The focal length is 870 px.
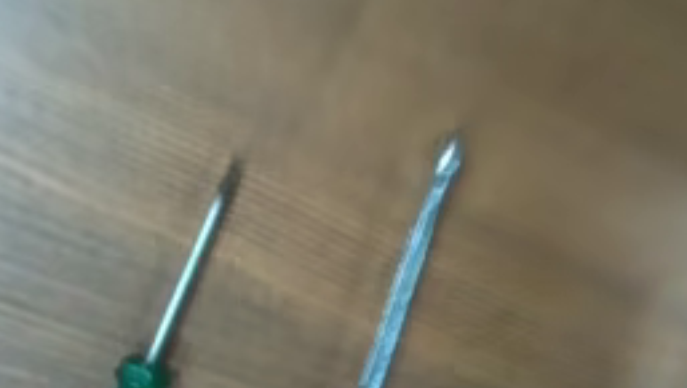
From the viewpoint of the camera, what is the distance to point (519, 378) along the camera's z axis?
28.7cm

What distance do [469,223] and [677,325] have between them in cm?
8.6

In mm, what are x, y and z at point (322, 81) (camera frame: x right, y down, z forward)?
(-6, -35, 279)

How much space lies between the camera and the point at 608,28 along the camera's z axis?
29.2cm

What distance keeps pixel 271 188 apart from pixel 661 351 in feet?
0.482

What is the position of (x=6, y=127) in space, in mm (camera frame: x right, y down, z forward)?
(-96, -19, 267)

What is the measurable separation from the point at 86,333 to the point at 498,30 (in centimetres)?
16.0

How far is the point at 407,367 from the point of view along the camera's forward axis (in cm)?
28.2

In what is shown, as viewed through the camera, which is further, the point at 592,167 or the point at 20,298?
the point at 592,167

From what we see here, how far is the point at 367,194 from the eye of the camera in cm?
28.1

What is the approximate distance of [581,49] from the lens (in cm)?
29.0

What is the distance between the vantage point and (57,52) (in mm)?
269

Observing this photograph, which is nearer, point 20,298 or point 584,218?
point 20,298

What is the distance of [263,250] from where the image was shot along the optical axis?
276 mm

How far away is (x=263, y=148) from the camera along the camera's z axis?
0.276m

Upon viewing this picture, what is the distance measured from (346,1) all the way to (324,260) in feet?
0.270

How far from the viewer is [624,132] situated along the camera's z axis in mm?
293

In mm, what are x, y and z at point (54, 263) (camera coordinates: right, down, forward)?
(-84, 21, 268)

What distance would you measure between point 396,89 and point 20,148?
114 millimetres

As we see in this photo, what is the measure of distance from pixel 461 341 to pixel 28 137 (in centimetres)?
14.6
